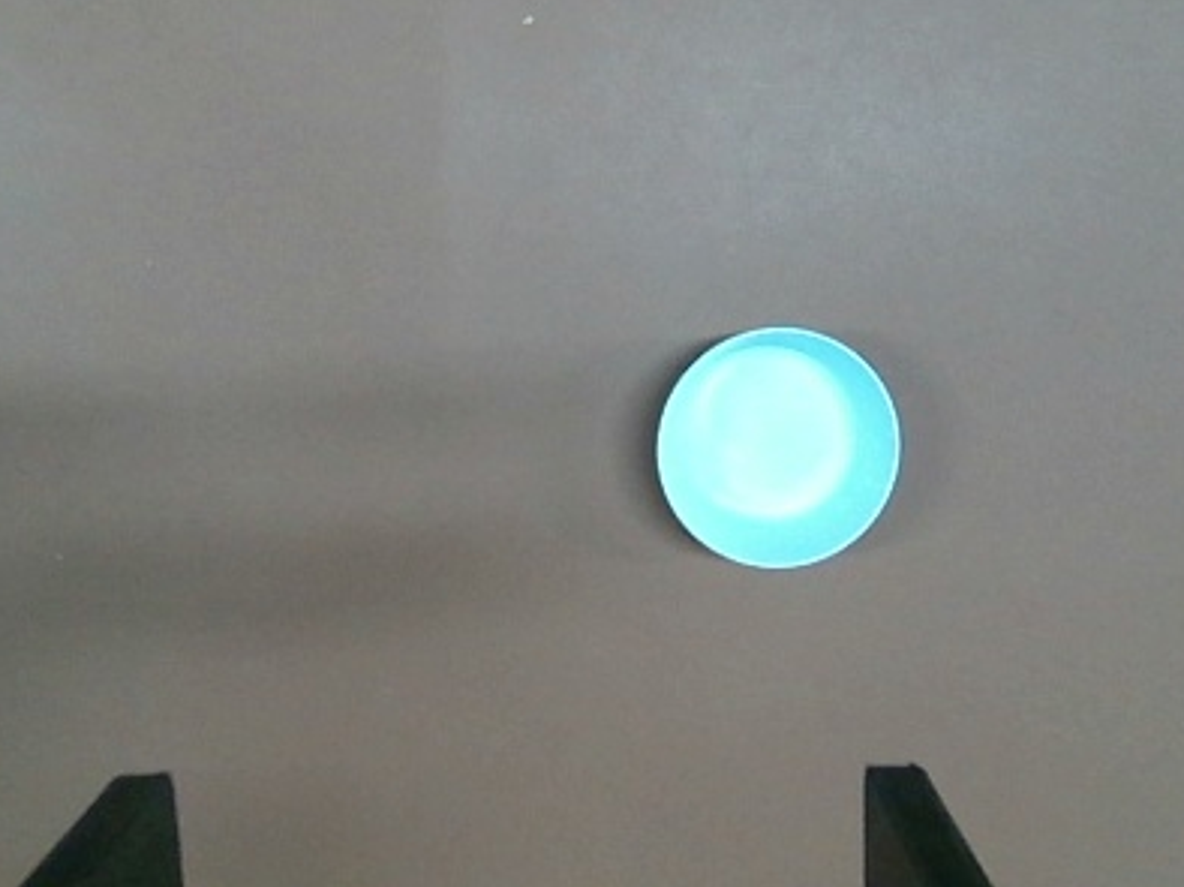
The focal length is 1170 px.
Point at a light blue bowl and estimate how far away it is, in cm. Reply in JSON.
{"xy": [782, 422], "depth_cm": 60.4}
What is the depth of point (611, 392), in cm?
61.1
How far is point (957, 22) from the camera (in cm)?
59.0
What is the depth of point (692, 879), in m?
0.638
